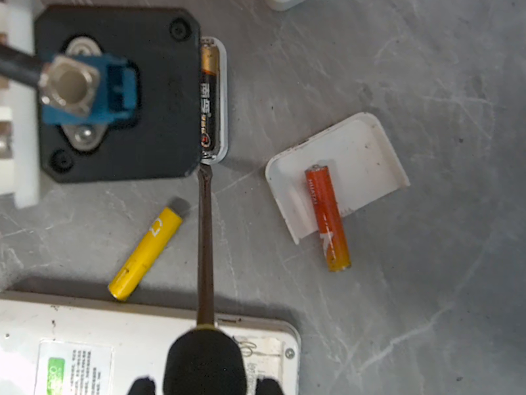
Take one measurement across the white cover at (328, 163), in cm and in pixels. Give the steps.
Physical size ≈ 3.7 cm
Endpoints: (313, 135), (353, 212)
Apparent size = √((353 - 313)² + (212 - 135)²) = 87 px
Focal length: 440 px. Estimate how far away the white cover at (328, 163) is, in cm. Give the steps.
Depth = focal length · physical size / apparent size = 440 · 3.7 / 87 = 18.7 cm
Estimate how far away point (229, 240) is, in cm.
20.2
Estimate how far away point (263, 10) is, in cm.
21.3
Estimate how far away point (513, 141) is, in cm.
20.2
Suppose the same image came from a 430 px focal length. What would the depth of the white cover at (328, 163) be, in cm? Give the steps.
Depth = focal length · physical size / apparent size = 430 · 3.7 / 87 = 18.3 cm
